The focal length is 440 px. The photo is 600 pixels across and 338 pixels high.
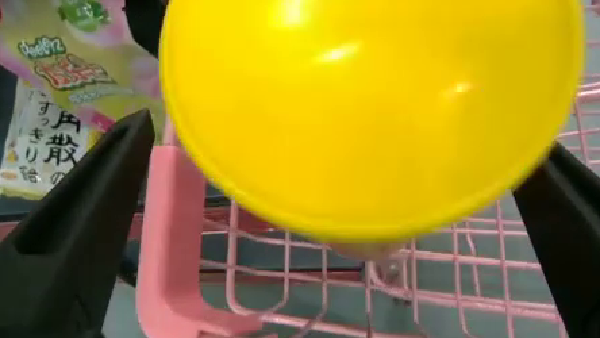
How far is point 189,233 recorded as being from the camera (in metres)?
0.198

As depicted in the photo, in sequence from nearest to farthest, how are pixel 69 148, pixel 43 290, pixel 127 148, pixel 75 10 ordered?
pixel 43 290, pixel 127 148, pixel 75 10, pixel 69 148

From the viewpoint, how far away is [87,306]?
0.087 meters

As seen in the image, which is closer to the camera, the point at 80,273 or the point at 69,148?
the point at 80,273

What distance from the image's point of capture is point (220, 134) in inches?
3.32

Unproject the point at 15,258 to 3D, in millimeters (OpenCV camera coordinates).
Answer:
(-49, 16, 77)

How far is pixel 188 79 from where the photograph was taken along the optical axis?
0.086 metres

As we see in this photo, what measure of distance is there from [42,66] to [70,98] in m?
0.039

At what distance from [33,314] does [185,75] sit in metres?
0.048

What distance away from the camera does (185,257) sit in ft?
0.636

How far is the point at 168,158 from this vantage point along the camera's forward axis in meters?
0.192

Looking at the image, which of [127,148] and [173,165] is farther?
[173,165]

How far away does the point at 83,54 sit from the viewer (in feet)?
1.009

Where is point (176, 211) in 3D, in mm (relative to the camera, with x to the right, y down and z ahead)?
(-53, 18, 190)

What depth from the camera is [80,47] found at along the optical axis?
0.302 meters

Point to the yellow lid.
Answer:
(370, 58)

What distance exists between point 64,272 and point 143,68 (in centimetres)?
25.9

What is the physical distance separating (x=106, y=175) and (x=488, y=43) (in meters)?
0.081
